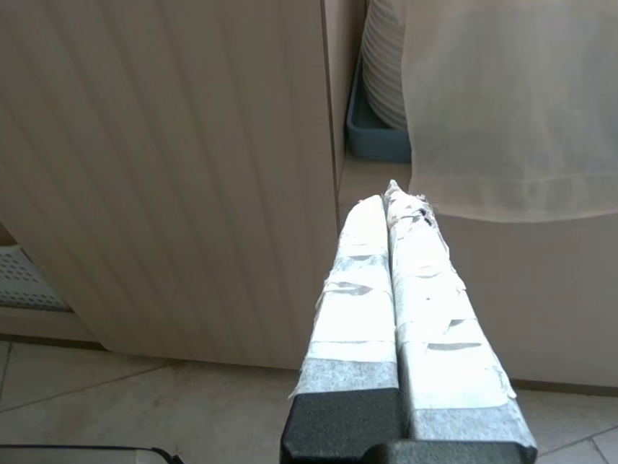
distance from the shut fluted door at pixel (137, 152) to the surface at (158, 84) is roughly 8.4 centimeters
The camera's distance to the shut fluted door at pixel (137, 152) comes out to 44.5 centimeters.
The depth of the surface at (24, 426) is 76.5 centimeters.
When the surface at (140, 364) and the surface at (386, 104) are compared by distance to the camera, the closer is the surface at (386, 104).
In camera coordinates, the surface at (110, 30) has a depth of 35.7 centimeters.
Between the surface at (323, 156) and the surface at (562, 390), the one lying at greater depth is the surface at (562, 390).
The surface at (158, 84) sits 38.5 centimeters from the camera.
